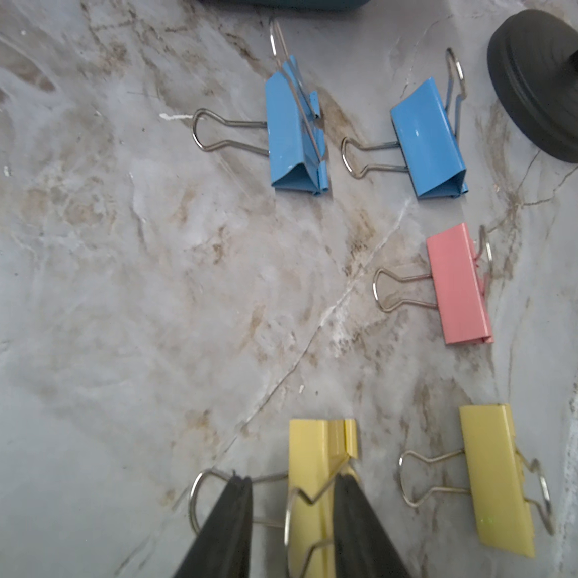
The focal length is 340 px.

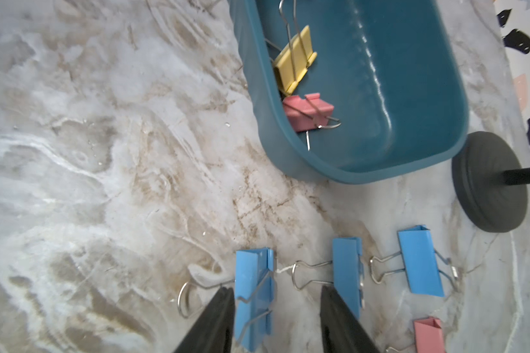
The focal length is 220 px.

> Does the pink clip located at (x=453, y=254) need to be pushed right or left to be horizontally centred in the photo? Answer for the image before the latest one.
left
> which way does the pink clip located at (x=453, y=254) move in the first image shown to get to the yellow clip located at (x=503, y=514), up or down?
down
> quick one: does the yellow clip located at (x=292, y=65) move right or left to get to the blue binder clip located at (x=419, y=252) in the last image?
right
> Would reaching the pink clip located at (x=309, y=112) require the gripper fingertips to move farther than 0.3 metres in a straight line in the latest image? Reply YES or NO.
NO
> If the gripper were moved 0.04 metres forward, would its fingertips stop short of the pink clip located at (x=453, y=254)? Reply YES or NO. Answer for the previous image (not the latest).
YES
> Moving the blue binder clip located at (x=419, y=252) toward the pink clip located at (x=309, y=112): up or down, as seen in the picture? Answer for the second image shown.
up
